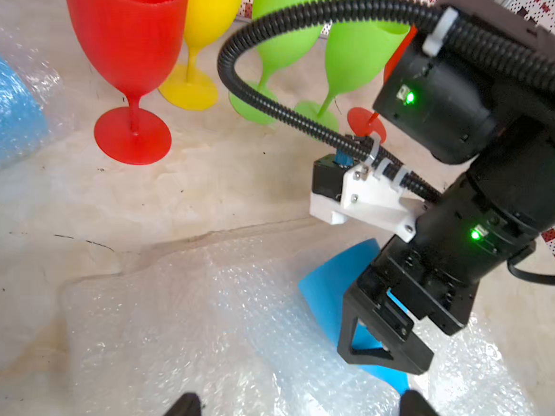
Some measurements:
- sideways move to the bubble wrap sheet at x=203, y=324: Left by 8.5 cm.
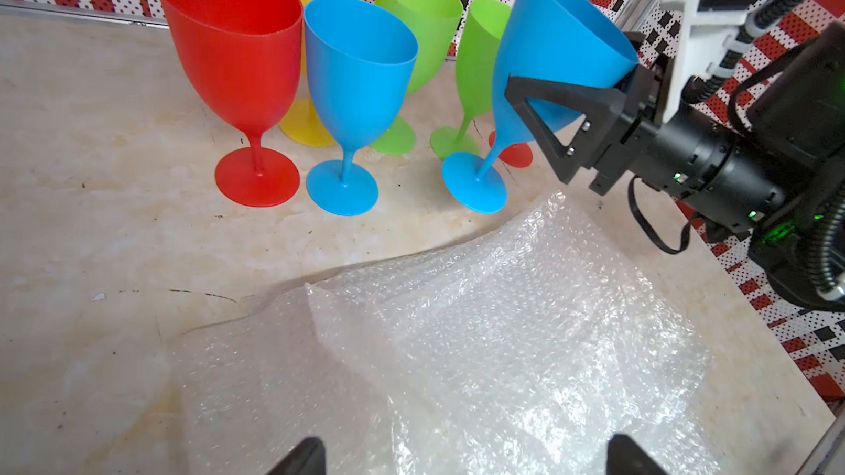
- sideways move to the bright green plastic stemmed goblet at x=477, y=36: Right by 1.4 cm.
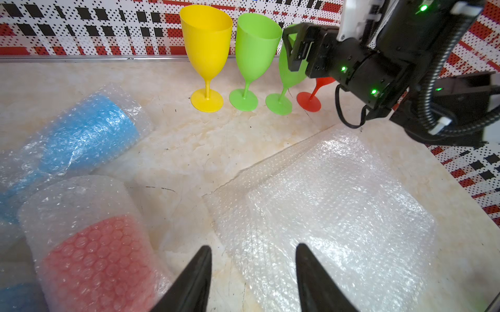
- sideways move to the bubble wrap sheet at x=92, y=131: Left by 22.2 cm.
